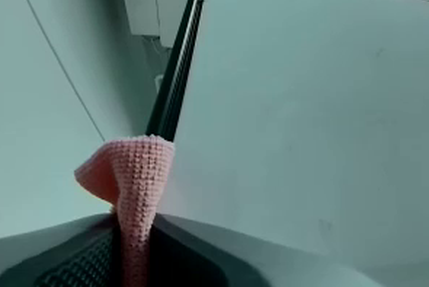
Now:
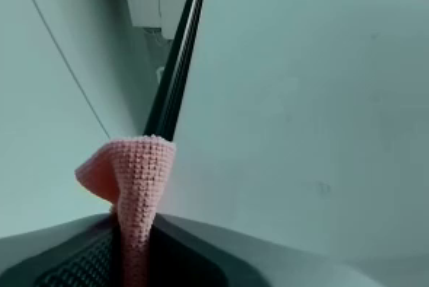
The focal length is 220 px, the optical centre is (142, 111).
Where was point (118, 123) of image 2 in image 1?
[117, 130]
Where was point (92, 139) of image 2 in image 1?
[90, 145]
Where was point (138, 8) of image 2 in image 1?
[137, 16]
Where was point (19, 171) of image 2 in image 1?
[15, 179]
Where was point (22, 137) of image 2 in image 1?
[19, 146]
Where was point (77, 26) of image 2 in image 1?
[76, 34]
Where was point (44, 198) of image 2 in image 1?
[40, 207]
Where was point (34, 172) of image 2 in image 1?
[30, 181]
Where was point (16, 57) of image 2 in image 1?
[13, 65]
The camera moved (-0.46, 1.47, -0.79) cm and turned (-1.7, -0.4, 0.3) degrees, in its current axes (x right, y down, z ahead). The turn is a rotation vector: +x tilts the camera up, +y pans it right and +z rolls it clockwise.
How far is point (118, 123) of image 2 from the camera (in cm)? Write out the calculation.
Same point in image 1: (117, 130)
Lens distortion: small
Without the rotation = (117, 130) rotated by (1.7, 0.4, -0.3) degrees = (119, 124)
Disparity in x = 119 - 118 = 1 px, too small to triangulate
Depth by eye: about 224.1 cm
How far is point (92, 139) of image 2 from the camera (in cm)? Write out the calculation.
Same point in image 1: (90, 145)
Lens distortion: small
Without the rotation = (90, 145) rotated by (1.7, 0.4, -0.3) degrees = (92, 139)
Disparity in x = 92 - 92 = 0 px, too small to triangulate
Depth by eye: about 177.8 cm
